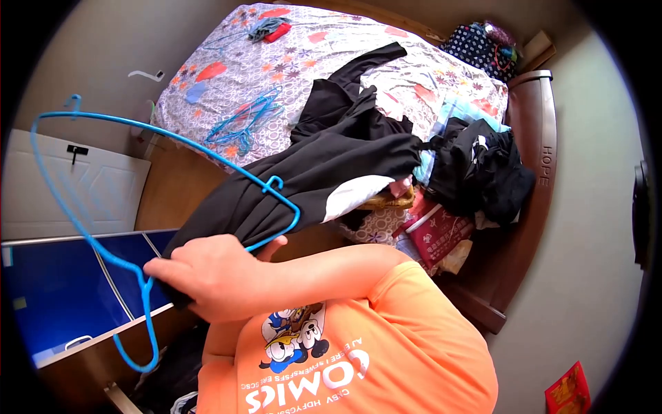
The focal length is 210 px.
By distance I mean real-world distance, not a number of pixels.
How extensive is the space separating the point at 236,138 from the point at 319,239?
89.2 centimetres

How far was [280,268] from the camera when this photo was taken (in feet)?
0.725

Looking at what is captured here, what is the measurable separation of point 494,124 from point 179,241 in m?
1.108

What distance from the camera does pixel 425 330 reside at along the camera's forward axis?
188 mm

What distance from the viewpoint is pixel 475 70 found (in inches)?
29.05

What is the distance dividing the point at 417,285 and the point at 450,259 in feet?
2.173

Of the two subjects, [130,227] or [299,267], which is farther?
[130,227]

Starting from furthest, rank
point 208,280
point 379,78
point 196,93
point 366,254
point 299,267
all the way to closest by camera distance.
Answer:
1. point 196,93
2. point 379,78
3. point 366,254
4. point 299,267
5. point 208,280

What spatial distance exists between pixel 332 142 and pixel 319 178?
11.1 cm

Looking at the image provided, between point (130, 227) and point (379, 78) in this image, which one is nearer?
point (379, 78)

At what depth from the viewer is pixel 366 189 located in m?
0.490

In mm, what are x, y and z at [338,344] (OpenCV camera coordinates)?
(14, 152, 217)

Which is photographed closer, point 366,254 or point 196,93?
point 366,254

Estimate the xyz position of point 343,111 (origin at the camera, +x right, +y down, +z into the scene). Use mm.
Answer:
(72, -424, 792)

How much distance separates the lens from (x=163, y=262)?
0.479 ft

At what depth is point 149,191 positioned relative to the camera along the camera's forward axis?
1.334 m

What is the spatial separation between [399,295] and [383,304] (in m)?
0.025

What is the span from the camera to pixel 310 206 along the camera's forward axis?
352 mm

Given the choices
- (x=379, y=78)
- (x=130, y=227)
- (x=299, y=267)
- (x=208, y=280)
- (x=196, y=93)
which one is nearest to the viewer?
(x=208, y=280)

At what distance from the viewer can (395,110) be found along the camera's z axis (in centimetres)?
78.1

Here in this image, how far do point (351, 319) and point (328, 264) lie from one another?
0.075 metres

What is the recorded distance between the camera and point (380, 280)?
0.896ft

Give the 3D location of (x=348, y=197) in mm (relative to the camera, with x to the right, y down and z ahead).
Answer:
(45, -36, 425)
